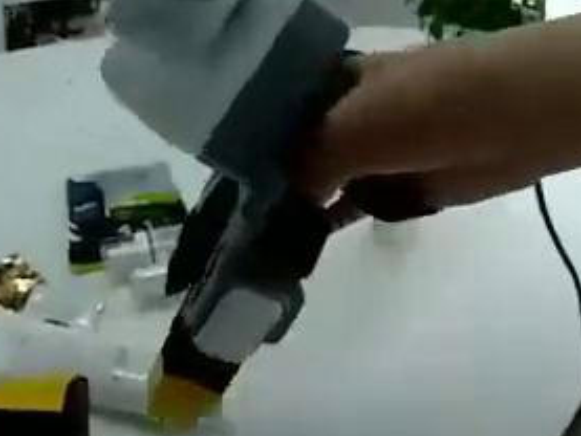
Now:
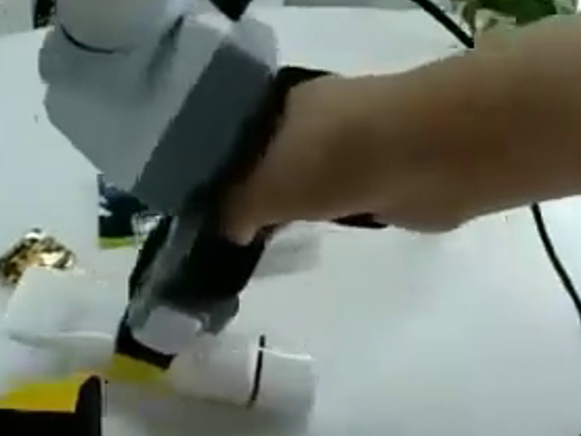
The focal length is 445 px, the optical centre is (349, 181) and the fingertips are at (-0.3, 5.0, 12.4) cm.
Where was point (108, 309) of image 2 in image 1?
[80, 333]
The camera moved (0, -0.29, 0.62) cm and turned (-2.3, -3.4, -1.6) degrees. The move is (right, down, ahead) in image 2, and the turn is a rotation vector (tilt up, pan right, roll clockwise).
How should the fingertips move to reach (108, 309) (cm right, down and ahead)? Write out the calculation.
Same point in image 1: (80, 333)
Lens distortion: too large to triangulate
Depth by eye ≈ 22.5 cm
Right of the camera ≈ -14.1 cm
Down from the camera ≈ 7.5 cm
Offset = (right, down, depth) - fingertips = (-14.1, 7.5, 22.5) - (-0.3, 5.0, 12.4) = (-13.8, 2.5, 10.1) cm
Would the fingertips close on that exact spot? no
